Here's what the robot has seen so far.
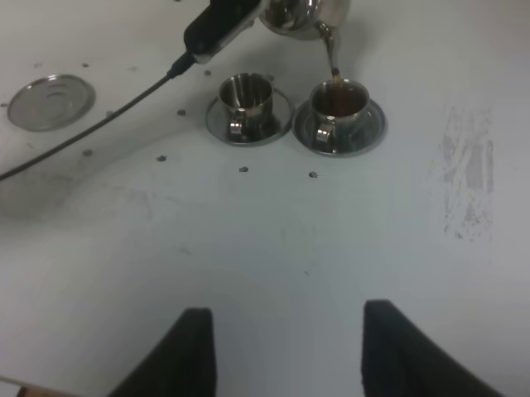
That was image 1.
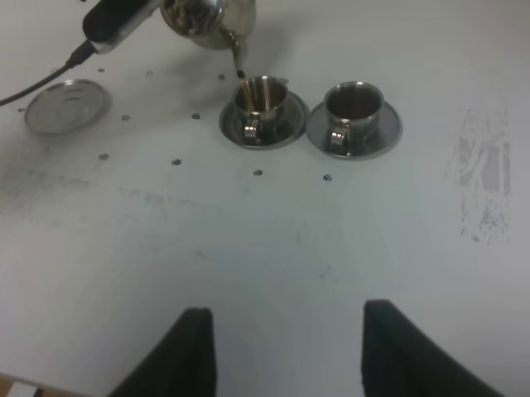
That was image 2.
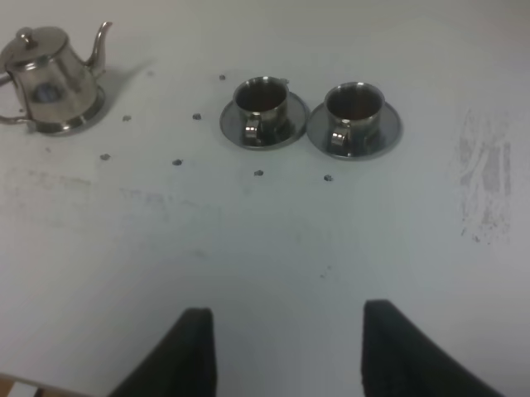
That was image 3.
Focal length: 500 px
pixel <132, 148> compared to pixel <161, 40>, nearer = pixel <132, 148>
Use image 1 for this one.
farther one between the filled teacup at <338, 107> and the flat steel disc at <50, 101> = the flat steel disc
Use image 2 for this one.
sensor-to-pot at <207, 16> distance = 0.44 metres
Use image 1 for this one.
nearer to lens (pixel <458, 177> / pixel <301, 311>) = pixel <301, 311>
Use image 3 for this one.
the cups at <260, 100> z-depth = 0.53 metres
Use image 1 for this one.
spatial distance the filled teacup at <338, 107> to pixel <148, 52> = 0.28 metres
